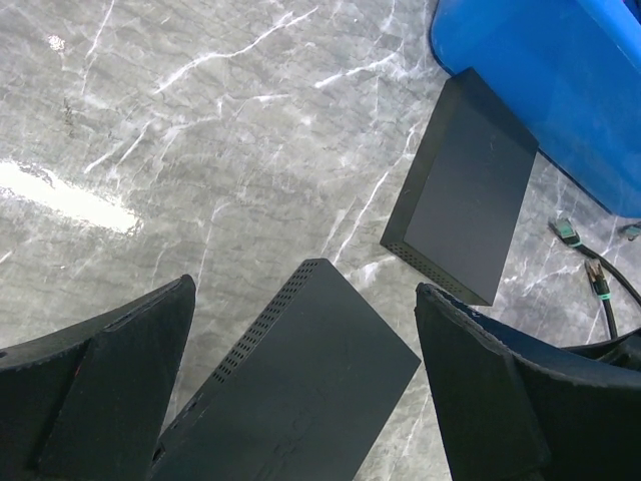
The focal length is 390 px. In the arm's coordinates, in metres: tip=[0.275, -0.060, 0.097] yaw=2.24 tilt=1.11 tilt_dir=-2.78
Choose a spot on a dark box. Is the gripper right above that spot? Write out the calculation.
Dark box: at (453, 220)
Going straight down, the gripper lands at: (231, 291)
Gap right in the image ≈ 0.151 m
Gap up in the image ≈ 0.052 m
Image right, in the arm's axes = (cos(yaw), sin(yaw)) = (cos(2.24), sin(2.24)) = (-0.620, 0.784)
Image up, in the arm's axes = (-sin(yaw), cos(yaw)) = (-0.784, -0.620)
Move = gap right × image right + gap up × image up = 0.151 × (-0.620, 0.784) + 0.052 × (-0.784, -0.620) = (-0.134, 0.086) m
Goal = tip + move = (0.275, -0.060) + (-0.134, 0.086) = (0.141, 0.026) m
Distance to move = √((-0.134)² + 0.086²) = 0.159 m
Lined up (within 0.02 m)? 0.159 ≥ 0.02, so no
